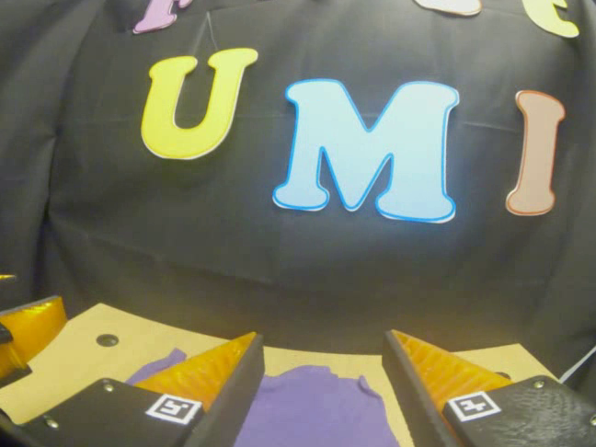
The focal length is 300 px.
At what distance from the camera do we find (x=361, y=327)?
57.1cm

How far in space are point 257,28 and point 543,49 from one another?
70.9 cm

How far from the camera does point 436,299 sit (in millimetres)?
540

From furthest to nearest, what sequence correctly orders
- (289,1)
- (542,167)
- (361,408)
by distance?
(289,1) > (542,167) > (361,408)

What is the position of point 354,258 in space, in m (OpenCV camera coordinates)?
(0.105, 0.077, 0.545)

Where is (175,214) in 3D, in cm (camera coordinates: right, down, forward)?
(-26.9, -1.8, 60.7)

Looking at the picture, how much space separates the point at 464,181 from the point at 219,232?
0.50 meters

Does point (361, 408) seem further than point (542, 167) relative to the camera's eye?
No

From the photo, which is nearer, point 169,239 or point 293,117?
point 293,117

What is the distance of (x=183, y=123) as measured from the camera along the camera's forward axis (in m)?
0.59

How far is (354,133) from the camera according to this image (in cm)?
50.8

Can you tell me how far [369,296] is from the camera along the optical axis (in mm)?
555

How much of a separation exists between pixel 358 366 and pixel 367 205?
375mm

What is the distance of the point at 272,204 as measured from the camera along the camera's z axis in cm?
56.3

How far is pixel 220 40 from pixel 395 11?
0.42 metres

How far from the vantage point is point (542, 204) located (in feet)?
1.53

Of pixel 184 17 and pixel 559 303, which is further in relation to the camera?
pixel 184 17

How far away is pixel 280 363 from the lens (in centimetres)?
53.8

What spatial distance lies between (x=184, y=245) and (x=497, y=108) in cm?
73.8

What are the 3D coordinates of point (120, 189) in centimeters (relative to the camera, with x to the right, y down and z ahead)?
(-43.8, -8.6, 62.5)

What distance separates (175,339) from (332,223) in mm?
445

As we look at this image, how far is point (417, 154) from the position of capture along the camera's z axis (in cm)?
48.5

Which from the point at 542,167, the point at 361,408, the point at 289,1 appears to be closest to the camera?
the point at 361,408
